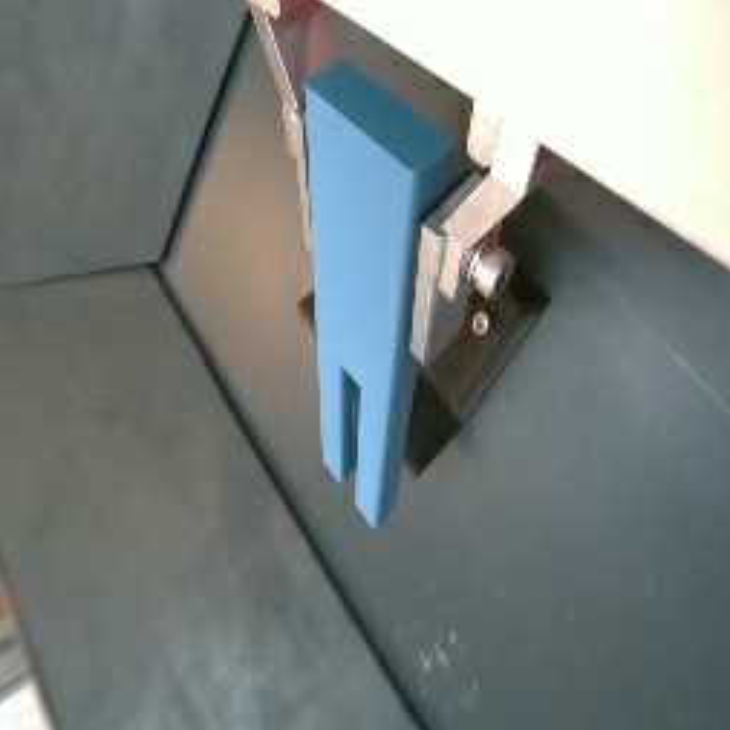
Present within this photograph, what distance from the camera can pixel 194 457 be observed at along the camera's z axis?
38.4 centimetres

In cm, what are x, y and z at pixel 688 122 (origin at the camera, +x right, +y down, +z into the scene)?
(4.2, -2.4, 5.9)

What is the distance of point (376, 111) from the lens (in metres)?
0.11

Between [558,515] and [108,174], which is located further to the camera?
[108,174]

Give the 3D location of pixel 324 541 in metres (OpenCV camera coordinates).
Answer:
(-0.033, 0.107, 0.365)

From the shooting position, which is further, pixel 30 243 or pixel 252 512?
pixel 30 243

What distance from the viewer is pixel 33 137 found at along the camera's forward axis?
0.38 meters

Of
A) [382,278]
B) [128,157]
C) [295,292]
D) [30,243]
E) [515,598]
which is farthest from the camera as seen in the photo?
[30,243]

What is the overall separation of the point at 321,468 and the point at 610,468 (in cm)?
20.4

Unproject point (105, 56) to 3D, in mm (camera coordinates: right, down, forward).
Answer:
(-212, -189, 361)

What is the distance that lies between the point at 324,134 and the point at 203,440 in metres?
0.32

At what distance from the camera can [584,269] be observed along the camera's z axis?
0.818ft

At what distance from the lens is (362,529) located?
13.56 inches

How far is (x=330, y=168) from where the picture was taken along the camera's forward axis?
0.12 metres

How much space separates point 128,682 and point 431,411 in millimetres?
271

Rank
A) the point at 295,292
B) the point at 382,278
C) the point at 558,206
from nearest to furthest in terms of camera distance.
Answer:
the point at 382,278 < the point at 558,206 < the point at 295,292

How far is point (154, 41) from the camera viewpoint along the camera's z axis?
14.09 inches

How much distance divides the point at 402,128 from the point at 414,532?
0.826ft

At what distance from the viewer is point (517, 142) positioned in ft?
0.30

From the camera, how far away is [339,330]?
0.16m

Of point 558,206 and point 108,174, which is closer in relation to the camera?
point 558,206

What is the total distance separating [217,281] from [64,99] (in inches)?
6.57

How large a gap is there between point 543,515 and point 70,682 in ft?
1.15
